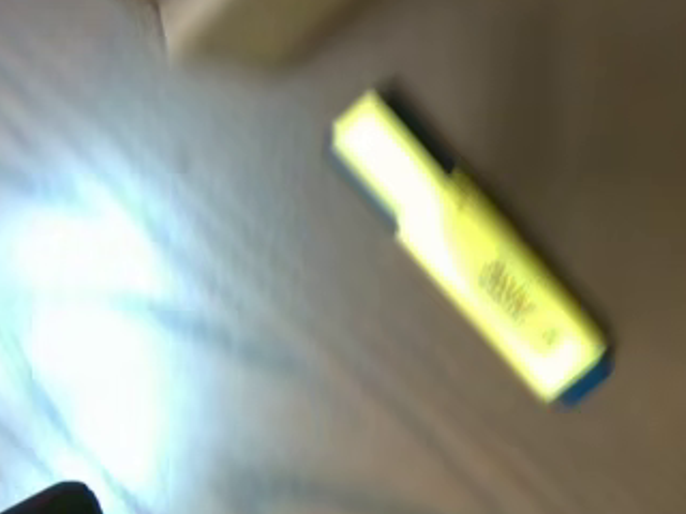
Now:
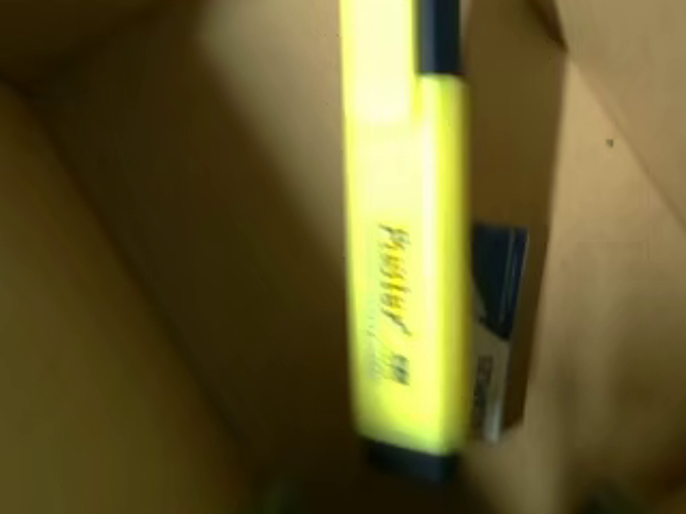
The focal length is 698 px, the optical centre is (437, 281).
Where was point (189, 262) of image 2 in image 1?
out of view
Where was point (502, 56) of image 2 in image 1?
out of view
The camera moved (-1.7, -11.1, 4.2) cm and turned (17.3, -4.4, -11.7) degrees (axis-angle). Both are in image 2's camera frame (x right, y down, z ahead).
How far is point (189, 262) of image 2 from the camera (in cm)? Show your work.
In image 1: out of view, so can't triangulate
Estimated depth ≈ 18.1 cm
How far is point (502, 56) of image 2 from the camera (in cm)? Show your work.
In image 1: out of view, so can't triangulate
Estimated depth ≈ 18.3 cm
